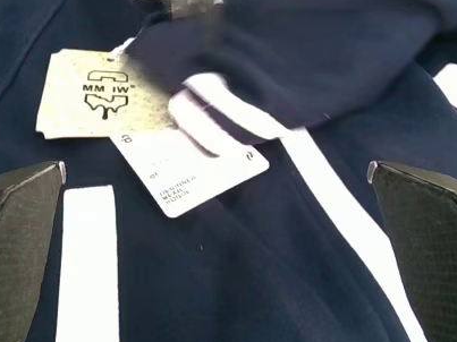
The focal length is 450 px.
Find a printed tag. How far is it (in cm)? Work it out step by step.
Pixel: (94, 96)
Endpoints: (43, 95), (159, 90)
Span in pixels = √((159 - 43)² + (95 - 90)²) = 116 px
Physical span ≈ 6.2 cm
Depth = focal length × physical span / span in pixels = 450 × 6.2 / 116 = 24.1 cm
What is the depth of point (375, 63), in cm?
24.3
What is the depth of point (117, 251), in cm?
19.2
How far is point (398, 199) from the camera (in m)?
0.093
